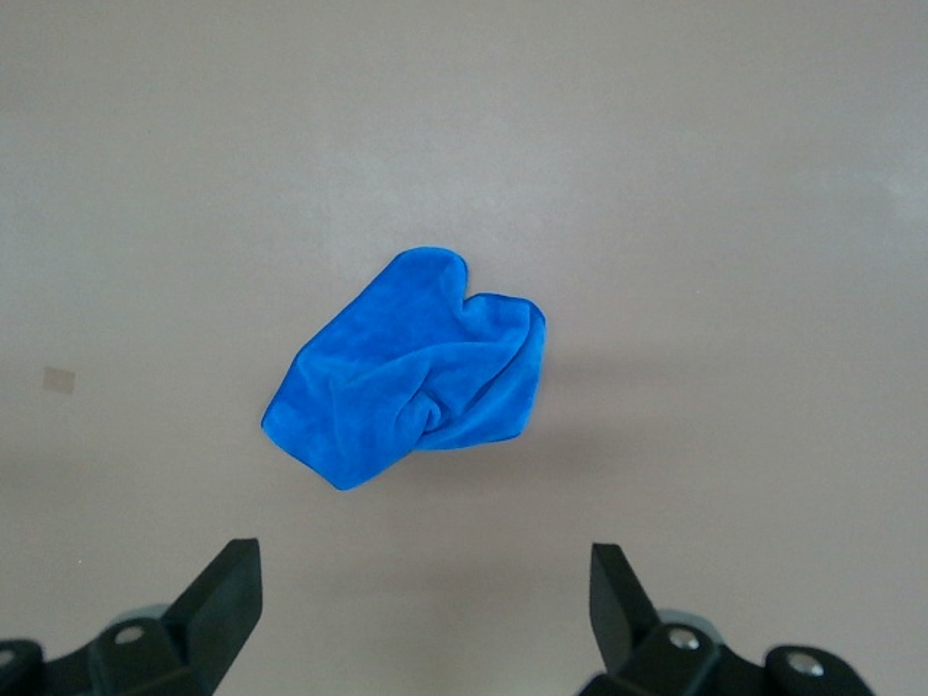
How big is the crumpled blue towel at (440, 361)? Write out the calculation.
Actual size ≈ 25.8 cm
Edges: (324, 478), (505, 296)
Size in pixels = √((505 − 324)² + (478 − 296)²) = 257 px
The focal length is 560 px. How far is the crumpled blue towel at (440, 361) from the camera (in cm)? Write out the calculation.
Depth = focal length × actual size / size in pixels = 560 × 25.8 / 257 = 56.2 cm
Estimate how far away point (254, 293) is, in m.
0.547
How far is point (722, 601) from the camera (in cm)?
59.7
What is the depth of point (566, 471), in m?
0.577
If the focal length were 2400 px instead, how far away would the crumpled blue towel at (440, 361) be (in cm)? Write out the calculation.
Depth = focal length × actual size / size in pixels = 2400 × 25.8 / 257 = 240.9 cm
